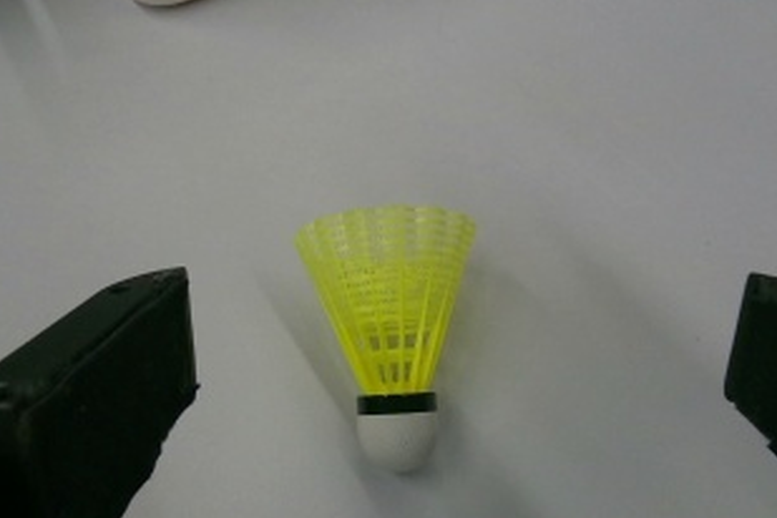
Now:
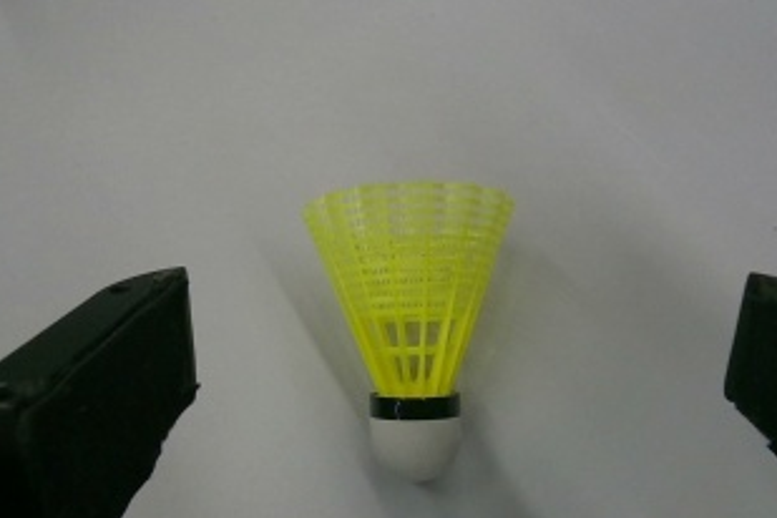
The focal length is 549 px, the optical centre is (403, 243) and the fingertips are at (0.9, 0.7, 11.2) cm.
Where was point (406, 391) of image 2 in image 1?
[388, 389]
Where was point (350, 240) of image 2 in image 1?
[336, 258]
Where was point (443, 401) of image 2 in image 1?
[422, 397]
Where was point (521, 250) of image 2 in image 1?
[486, 270]
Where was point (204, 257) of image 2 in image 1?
[203, 282]
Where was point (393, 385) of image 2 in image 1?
[376, 385]
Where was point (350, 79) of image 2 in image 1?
[331, 127]
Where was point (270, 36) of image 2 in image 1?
[260, 92]
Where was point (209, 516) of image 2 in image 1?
[211, 514]
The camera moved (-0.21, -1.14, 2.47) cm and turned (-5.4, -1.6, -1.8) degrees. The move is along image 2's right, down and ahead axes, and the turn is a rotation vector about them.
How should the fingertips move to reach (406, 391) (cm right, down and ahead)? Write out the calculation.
In image 1: (388, 389)
Lens distortion: small
Corrected for the turn = (388, 389) rotated by (5.4, 1.6, 1.8) degrees = (400, 334)
Disparity in y = 334 - 391 = -57 px
Pixels from centre = 334 - 243 = 91 px
Depth = (focal length · move down - pixels from centre · move ahead) / disparity = (549 · (-1.14) - 91 · 2.47) / (-57) = (-625.86 - 224.77) / (-57) = -850.63 / (-57) = 14.9 cm
Right of the camera = (x - centre x) · depth / focal length = (406 - 403) · 14.9 / 549 = 0.1 cm
Down from the camera = (y - centre y) · depth / focal length = (391 - 243) · 14.9 / 549 = 4.0 cm
Offset = (right, down, depth) - fingertips = (0.1, 4.0, 14.9) - (0.9, 0.7, 11.2) = (-0.8, 3.3, 3.7) cm
Would the fingertips close on that exact spot? no
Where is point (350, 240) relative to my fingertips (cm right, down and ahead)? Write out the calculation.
In image 1: (336, 258)
Lens distortion: small
Corrected for the turn = (336, 258) rotated by (5.4, 1.6, 1.8) degrees = (352, 204)
Disparity in y = 204 - 240 = -36 px
Pixels from centre = 204 - 243 = -39 px
Depth = (focal length · move down - pixels from centre · move ahead) / disparity = (549 · (-1.14) - (-39) · 2.47) / (-36) = (-625.86 - (-96.33)) / (-36) = -529.53 / (-36) = 14.7 cm
Right of the camera = (x - centre x) · depth / focal length = (350 - 403) · 14.7 / 549 = -1.4 cm
Down from the camera = (y - centre y) · depth / focal length = (240 - 243) · 14.7 / 549 = -0.1 cm
Offset = (right, down, depth) - fingertips = (-1.4, -0.1, 14.7) - (0.9, 0.7, 11.2) = (-2.3, -0.8, 3.5) cm
Would the fingertips close on that exact spot? no
